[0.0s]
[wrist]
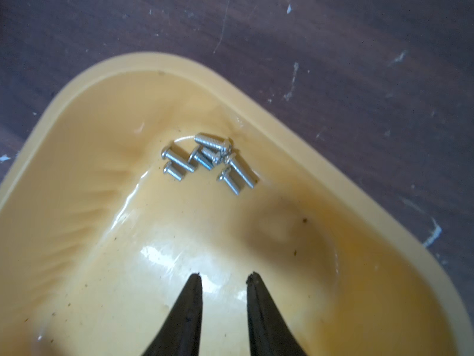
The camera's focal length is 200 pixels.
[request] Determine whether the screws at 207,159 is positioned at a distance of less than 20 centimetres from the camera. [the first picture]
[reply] Yes
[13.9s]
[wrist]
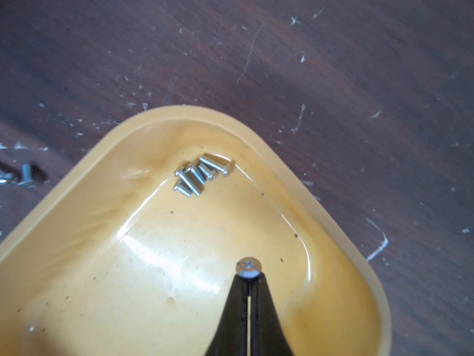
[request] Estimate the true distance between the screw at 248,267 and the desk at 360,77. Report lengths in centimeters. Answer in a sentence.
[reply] The distance separating the screw at 248,267 and the desk at 360,77 is roughly 14.7 centimetres.
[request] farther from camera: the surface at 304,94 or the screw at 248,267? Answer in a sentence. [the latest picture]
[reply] Given the surface at 304,94 and the screw at 248,267, the farther one from the lens is the surface at 304,94.
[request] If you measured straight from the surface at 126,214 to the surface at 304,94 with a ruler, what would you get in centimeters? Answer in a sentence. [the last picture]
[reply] The actual distance between the surface at 126,214 and the surface at 304,94 is close to 15.7 centimetres.
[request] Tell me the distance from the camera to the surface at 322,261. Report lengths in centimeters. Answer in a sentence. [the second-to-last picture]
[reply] Relative to the camera, the surface at 322,261 sits at a depth of 12.5 centimetres.
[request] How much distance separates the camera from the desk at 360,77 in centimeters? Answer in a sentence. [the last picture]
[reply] The desk at 360,77 sits 14.3 centimetres from the camera.
